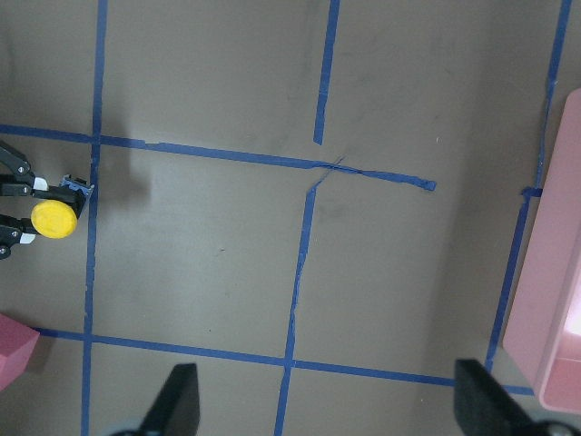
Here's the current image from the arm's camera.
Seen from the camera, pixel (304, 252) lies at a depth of 48.6 centimetres.
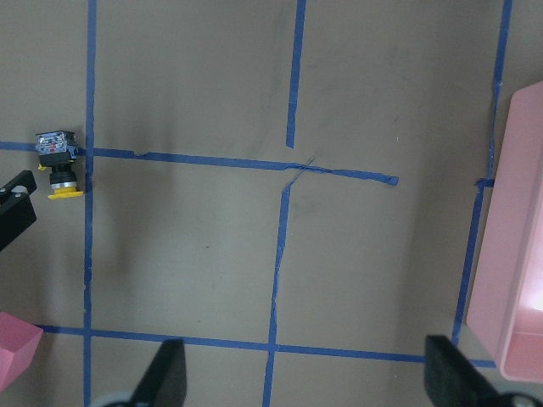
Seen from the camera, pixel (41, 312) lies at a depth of 51.9 centimetres.
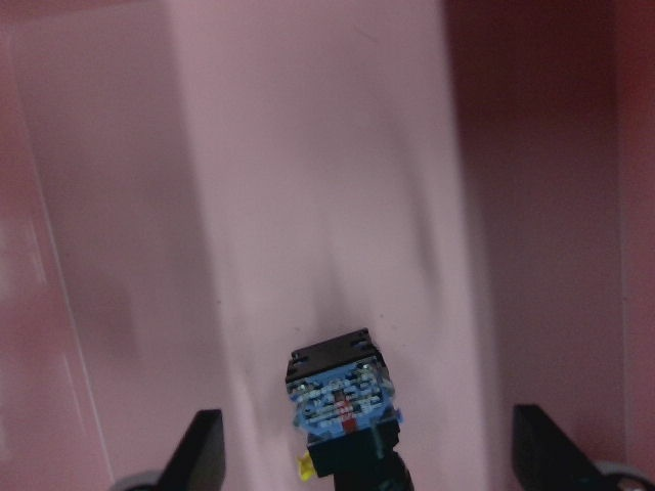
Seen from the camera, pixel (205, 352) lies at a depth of 19.1 centimetres.
